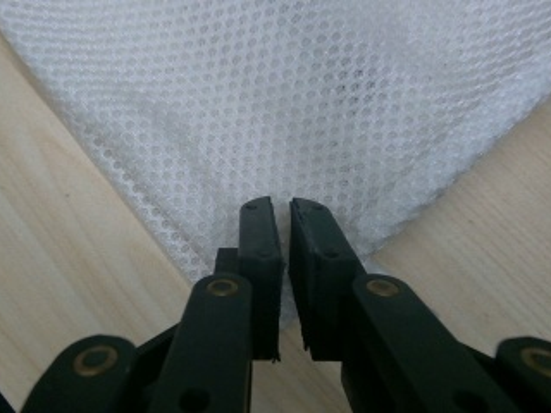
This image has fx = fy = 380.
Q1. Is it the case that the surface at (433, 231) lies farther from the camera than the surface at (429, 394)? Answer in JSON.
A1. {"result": true}

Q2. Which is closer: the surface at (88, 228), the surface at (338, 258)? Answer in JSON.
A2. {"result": "surface at (338, 258)"}

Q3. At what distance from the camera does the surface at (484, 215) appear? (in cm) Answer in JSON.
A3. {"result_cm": 11.9}

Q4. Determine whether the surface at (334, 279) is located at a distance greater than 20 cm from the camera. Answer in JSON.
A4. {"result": false}

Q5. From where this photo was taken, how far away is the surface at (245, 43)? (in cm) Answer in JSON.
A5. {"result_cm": 10.4}

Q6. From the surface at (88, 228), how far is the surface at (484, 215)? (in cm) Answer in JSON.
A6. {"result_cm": 12.6}

